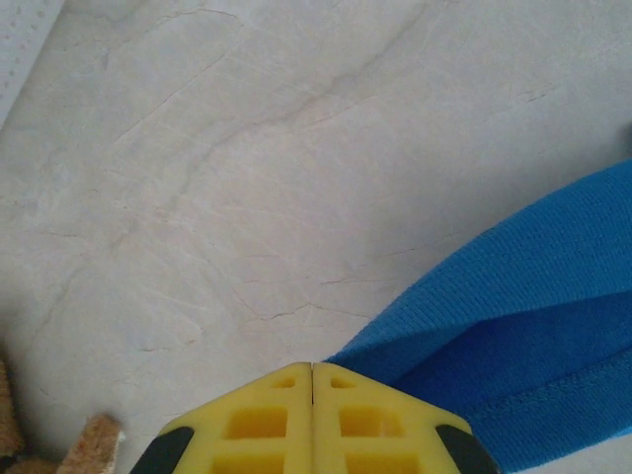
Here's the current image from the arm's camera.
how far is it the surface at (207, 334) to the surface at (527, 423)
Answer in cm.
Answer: They're about 19.9 centimetres apart.
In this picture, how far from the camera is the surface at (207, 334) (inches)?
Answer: Around 10.7 inches.
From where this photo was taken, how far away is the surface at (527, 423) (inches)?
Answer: 7.2 inches or so.
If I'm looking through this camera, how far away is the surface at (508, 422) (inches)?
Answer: About 7.2 inches.
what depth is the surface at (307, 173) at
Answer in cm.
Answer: About 23.7 centimetres.
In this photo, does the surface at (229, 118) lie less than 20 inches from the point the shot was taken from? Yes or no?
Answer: Yes.
